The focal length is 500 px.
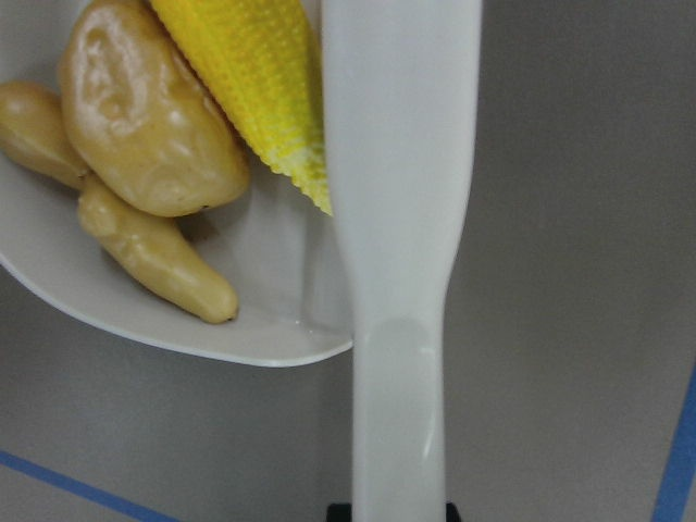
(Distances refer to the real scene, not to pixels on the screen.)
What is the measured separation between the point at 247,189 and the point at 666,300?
0.175 meters

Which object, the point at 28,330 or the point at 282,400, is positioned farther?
the point at 28,330

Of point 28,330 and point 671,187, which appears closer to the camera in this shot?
point 671,187

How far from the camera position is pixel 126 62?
189 millimetres

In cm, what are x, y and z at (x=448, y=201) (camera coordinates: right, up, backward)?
(2.4, 1.4, -12.2)

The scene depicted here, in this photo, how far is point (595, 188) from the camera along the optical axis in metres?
0.187

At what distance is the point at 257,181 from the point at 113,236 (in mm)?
65

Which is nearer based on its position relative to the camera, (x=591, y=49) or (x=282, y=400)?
(x=591, y=49)

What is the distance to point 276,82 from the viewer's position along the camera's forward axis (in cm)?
17.8

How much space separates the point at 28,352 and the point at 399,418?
0.897 ft

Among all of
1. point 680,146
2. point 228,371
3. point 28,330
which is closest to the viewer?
point 680,146

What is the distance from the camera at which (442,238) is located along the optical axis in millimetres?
123

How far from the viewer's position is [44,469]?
12.40 inches

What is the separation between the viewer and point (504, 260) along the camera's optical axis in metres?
0.202

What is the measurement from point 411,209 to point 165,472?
23.8 centimetres

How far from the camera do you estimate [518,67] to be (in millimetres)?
188

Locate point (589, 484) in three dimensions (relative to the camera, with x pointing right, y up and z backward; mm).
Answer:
(99, -92, -206)

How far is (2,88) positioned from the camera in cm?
21.0

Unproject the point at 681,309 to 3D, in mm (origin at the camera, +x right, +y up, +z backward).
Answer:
(122, -18, -184)

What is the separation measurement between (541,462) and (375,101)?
17.0 cm

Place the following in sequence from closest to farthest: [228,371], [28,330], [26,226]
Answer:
[26,226] → [228,371] → [28,330]

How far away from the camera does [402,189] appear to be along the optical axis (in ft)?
0.398

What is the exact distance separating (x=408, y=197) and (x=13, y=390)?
0.310 meters
